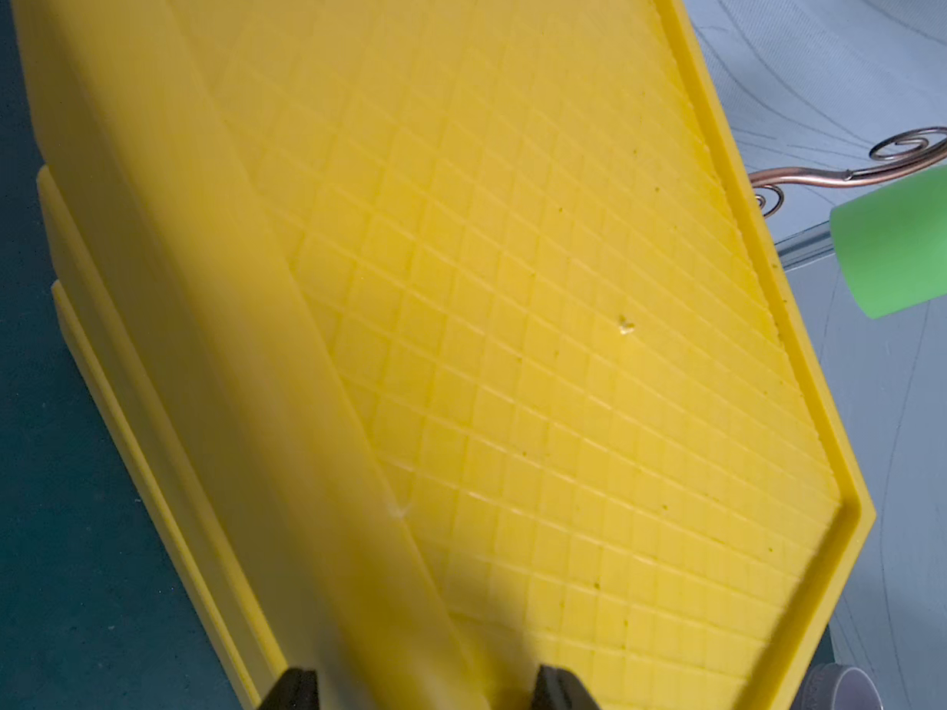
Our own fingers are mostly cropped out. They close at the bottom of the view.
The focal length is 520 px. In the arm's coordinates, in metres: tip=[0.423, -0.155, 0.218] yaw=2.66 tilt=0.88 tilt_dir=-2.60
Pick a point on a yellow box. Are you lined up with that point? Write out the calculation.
Yellow box: at (498, 282)
Spot straight below the gripper: (432, 700)
Offset right in the image ≈ 0.006 m
Offset up in the image ≈ 0.074 m
Image right, in the arm's axes = (cos(yaw), sin(yaw)) = (cos(2.66), sin(2.66)) = (-0.886, 0.463)
Image up, in the arm's axes = (-sin(yaw), cos(yaw)) = (-0.463, -0.886)
Move = offset right * image right + offset up * image up = 0.006 * (-0.886, 0.463) + 0.074 * (-0.463, -0.886) = (-0.040, -0.063) m
Target = tip + move = (0.423, -0.155) + (-0.040, -0.063) = (0.383, -0.218) m
Distance to move = sqrt((-0.040)^2 + (-0.063)^2) = 0.075 m
Lined up (within 0.02 m)? 0.075 >= 0.02, so no
